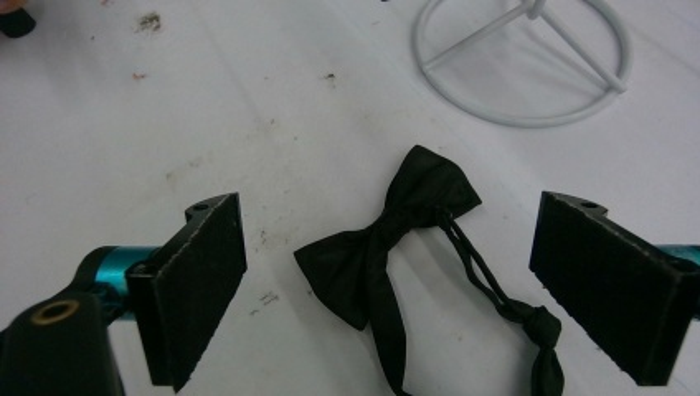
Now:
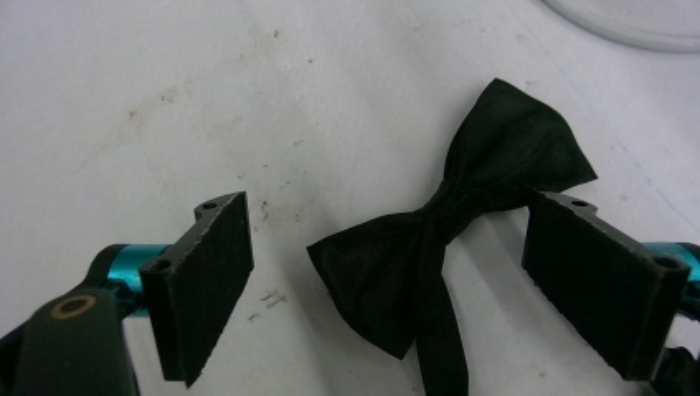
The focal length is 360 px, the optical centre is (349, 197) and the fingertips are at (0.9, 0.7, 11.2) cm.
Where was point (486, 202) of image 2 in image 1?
[412, 221]
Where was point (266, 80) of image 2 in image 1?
[265, 151]
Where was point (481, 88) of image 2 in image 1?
[407, 151]
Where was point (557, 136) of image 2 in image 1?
[455, 177]
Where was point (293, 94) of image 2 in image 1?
[283, 160]
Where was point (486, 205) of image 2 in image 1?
[412, 223]
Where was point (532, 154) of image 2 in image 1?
[440, 189]
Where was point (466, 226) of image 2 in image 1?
[400, 238]
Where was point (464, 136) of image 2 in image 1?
[397, 180]
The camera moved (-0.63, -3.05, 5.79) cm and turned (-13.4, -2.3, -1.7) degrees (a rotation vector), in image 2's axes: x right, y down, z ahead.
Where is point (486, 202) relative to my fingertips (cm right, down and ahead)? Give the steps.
Same point in image 1: (412, 221)
Lens distortion: small
Corrected for the turn = (412, 221) rotated by (13.4, 2.3, 1.7) degrees = (428, 138)
Parallax in y = 138 - 202 = -64 px
Pixels from centre = 138 - 197 = -59 px
Depth = (focal length · move down - pixels from centre · move ahead) / parallax = (360 · (-3.05) - (-59) · 5.79) / (-64) = (-1098 - (-341.61)) / (-64) = -756.39 / (-64) = 11.8 cm
Right of the camera = (x - centre x) · depth / focal length = (486 - 349) · 11.8 / 360 = 4.5 cm
Down from the camera = (y - centre y) · depth / focal length = (202 - 197) · 11.8 / 360 = 0.2 cm
From the fingertips = (right, down, depth) - fingertips = (4.5, 0.2, 11.8) - (0.9, 0.7, 11.2) = (3.6, -0.5, 0.6) cm
Would closing now pinch that exact spot? maybe
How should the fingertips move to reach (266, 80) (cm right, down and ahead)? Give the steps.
Same point in image 1: (265, 151)
Lens distortion: small, but there's too little parallax to triangulate reliably
Estimated depth ≈ 14.8 cm
Right of the camera = (x - centre x) · depth / focal length = (266 - 349) · 14.8 / 360 = -3.4 cm
Down from the camera = (y - centre y) · depth / focal length = (80 - 197) · 14.8 / 360 = -4.8 cm
From the fingertips = (right, down, depth) - fingertips = (-3.4, -4.8, 14.8) - (0.9, 0.7, 11.2) = (-4.3, -5.5, 3.6) cm
Would closing now pinch that exact spot? no
